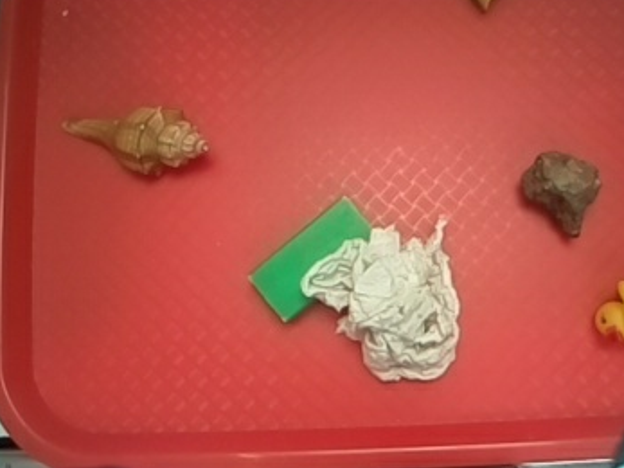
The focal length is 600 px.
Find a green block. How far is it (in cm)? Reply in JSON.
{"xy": [306, 260], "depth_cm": 27.8}
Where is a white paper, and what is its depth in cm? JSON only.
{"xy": [389, 303], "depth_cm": 26.4}
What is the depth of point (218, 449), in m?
0.278
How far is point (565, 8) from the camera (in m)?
0.309
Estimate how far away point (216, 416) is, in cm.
28.9
